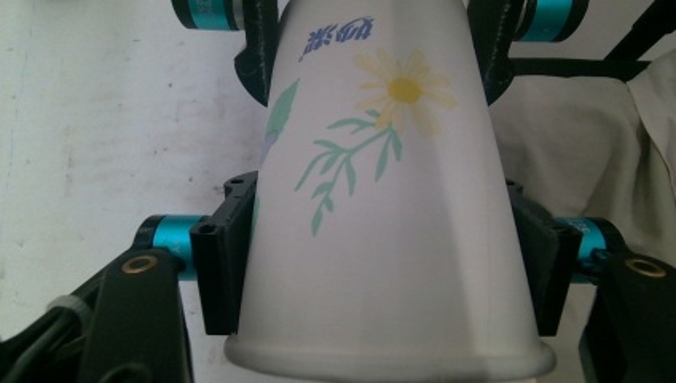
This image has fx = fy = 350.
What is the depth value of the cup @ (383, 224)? 0.062 m.
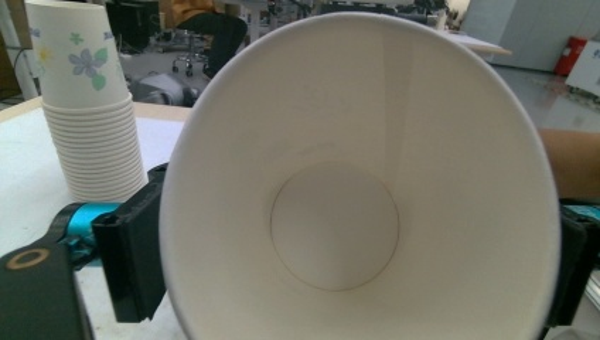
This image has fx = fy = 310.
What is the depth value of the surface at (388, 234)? 0.088 m.
